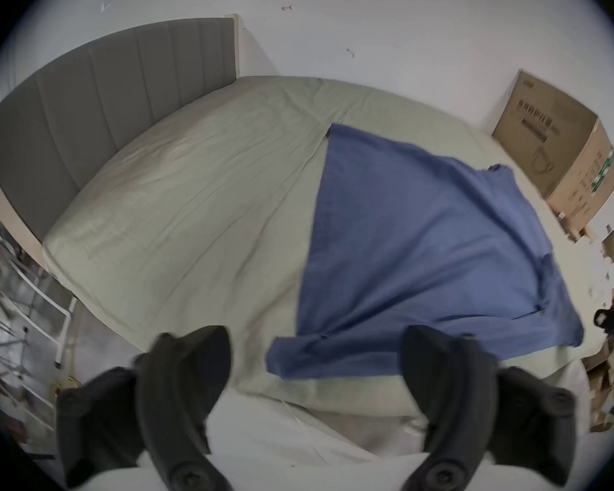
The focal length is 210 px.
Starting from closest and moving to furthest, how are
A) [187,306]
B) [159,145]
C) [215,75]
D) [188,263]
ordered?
[187,306] < [188,263] < [159,145] < [215,75]

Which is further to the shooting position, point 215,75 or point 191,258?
point 215,75

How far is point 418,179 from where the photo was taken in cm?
32.3

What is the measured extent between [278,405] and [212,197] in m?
0.271

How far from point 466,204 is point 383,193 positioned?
172mm

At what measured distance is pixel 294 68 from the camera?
790 millimetres

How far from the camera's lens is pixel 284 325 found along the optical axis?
0.615ft

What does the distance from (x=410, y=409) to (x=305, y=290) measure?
6.61 inches

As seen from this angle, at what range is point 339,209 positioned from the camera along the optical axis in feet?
0.892

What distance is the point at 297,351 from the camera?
0.557 feet

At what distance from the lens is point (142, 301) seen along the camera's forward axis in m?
0.182

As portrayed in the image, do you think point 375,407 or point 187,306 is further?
point 187,306

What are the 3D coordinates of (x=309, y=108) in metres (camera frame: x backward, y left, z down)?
(-0.497, -0.004, -0.386)

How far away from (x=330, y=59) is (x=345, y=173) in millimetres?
886

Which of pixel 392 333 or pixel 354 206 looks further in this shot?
pixel 354 206

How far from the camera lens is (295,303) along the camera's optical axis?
20.1 centimetres

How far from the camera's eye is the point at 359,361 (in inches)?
6.57

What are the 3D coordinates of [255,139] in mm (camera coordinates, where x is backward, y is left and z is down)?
(-377, 106, -217)

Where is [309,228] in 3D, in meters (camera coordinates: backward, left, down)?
(-0.254, -0.004, -0.021)

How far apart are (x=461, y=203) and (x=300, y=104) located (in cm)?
50.4

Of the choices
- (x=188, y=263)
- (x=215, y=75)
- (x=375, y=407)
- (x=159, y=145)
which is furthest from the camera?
(x=215, y=75)

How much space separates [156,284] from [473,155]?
0.817 metres

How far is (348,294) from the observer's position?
20.4cm
